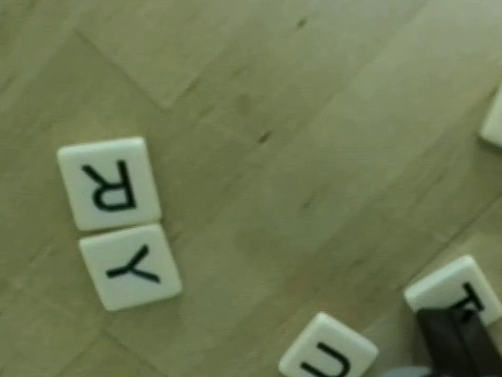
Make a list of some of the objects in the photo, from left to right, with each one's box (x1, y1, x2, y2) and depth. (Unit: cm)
white letter tile: [57, 137, 161, 231], 15.1 cm
white letter tile: [79, 224, 182, 311], 15.9 cm

